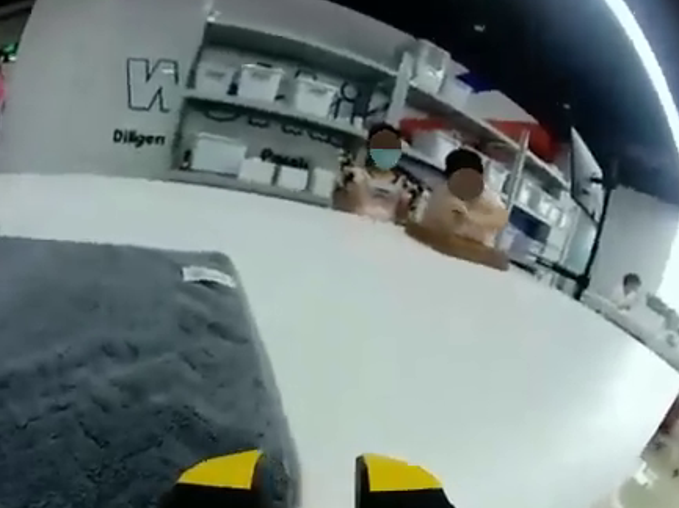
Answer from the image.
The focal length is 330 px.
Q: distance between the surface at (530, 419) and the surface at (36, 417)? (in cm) 33.8 cm
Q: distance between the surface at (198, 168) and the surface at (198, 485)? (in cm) 244.6 cm
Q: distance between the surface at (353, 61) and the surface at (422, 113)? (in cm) 112.4 cm
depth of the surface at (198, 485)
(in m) 0.071 m
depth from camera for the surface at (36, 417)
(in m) 0.091 m
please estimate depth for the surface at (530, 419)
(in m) 0.221 m
